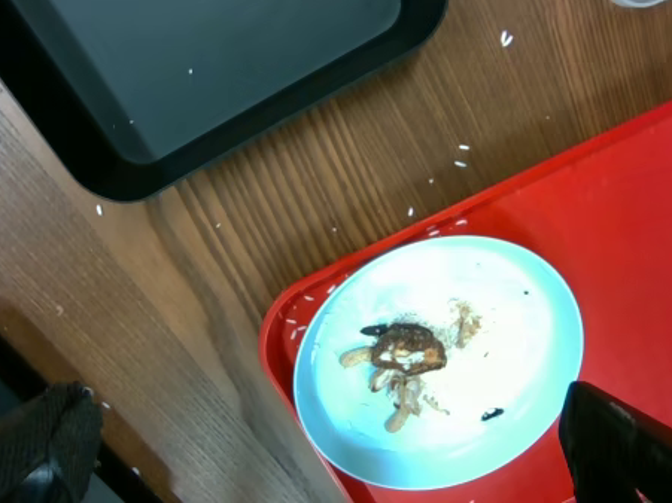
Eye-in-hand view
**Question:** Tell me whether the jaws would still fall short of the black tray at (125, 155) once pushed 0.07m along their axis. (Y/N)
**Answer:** Y

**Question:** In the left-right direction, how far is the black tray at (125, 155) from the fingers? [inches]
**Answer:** 4.2 left

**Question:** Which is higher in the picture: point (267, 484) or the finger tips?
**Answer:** the finger tips

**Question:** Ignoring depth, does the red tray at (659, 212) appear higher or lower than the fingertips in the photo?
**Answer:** higher

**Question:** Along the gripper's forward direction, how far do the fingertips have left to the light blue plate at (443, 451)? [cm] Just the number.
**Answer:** 16.6

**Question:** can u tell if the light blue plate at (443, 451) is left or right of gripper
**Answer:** right

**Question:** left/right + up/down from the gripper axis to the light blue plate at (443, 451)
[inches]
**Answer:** 3.1 right and 8.3 down

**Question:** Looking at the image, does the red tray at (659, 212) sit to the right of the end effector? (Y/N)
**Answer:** Y

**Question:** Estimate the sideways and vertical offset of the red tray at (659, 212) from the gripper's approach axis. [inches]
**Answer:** 8.2 right and 1.9 down

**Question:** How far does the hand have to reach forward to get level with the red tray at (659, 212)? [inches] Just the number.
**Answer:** 8.3

